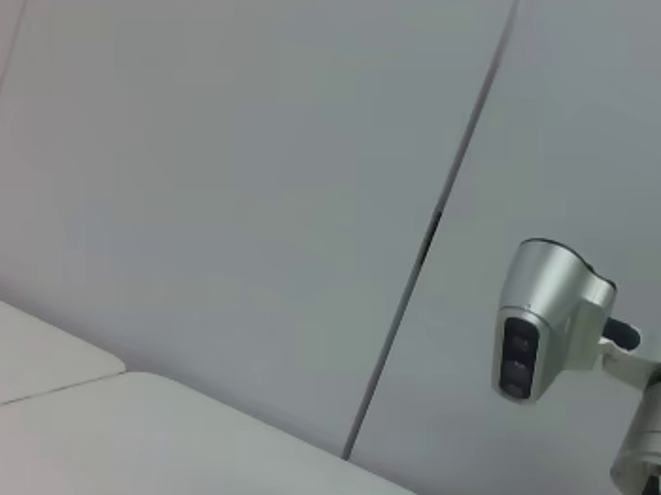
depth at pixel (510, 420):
85.2cm
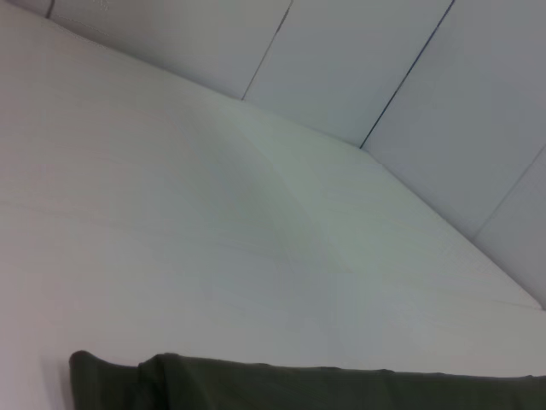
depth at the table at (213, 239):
50.1cm
